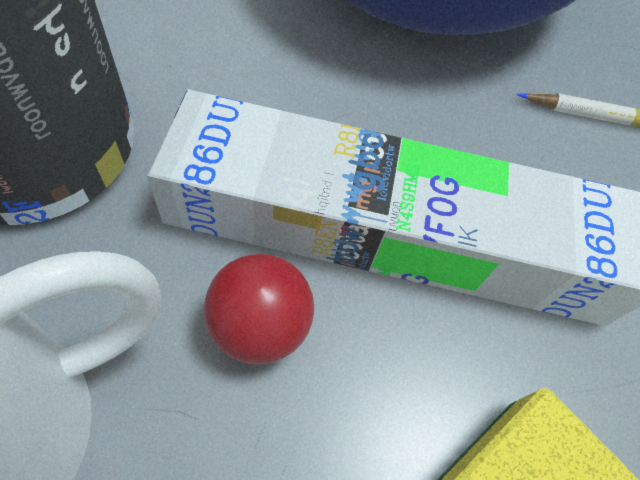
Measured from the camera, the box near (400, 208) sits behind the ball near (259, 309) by 2.6 centimeters.
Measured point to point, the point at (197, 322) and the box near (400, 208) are 9.1 centimeters apart.
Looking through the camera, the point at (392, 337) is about 21.0 centimeters away.
